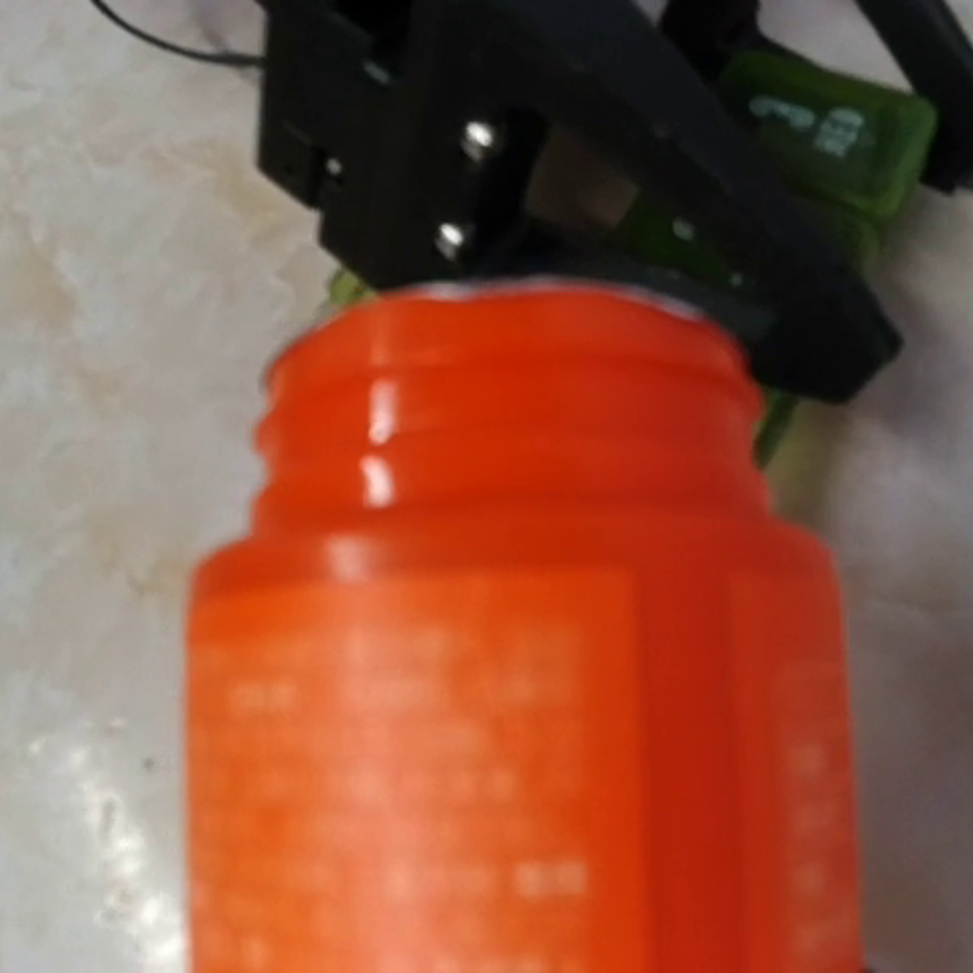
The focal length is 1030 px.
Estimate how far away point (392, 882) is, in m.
0.058
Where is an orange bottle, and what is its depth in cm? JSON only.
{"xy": [517, 718], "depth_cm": 5.8}
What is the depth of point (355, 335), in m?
0.070
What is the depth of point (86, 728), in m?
0.176
